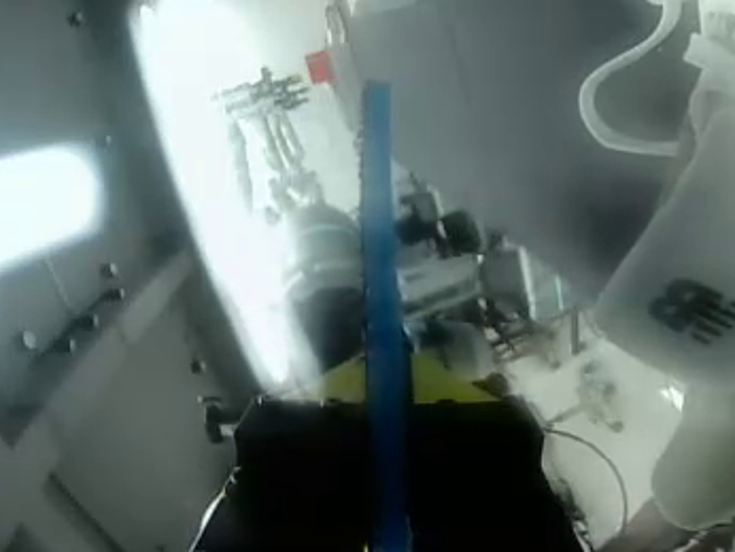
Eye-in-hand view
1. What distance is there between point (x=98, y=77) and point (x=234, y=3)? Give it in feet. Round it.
In the real scene, point (x=98, y=77) and point (x=234, y=3) are separated by 5 feet, point to point.
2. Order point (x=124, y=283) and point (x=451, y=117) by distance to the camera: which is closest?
Of point (x=124, y=283) and point (x=451, y=117), the lower depth value goes to point (x=451, y=117).
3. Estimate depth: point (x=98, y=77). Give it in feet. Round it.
The z-distance from the camera to point (x=98, y=77) is 12 feet.
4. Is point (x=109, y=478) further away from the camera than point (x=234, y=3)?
No
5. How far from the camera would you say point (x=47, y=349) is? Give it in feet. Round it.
In camera coordinates, point (x=47, y=349) has a depth of 8 feet.
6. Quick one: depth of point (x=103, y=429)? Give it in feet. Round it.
Point (x=103, y=429) sits 9 feet from the camera.
